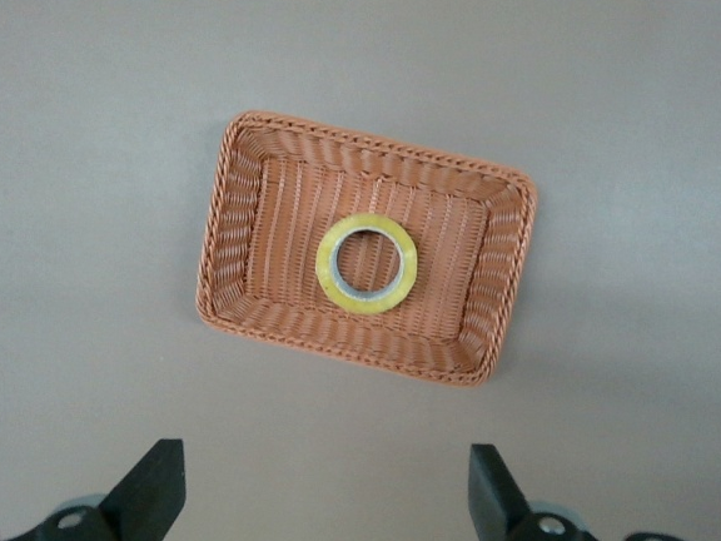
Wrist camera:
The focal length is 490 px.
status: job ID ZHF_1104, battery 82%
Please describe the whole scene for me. A brown woven basket rests at a slight tilt on a smooth grey surface, with a single roll of yellowish tape lying inside it. Two black gripper fingers reach in from the bottom corners, and the rest of the surface is empty.
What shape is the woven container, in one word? Rectangular
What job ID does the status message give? The job ID is ZHF_1104.
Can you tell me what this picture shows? A roll of yellowish tape sits in a brown woven basket on a plain grey surface, with two dark gripper fingers at the bottom edge.
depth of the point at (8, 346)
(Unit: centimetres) 62.0 cm
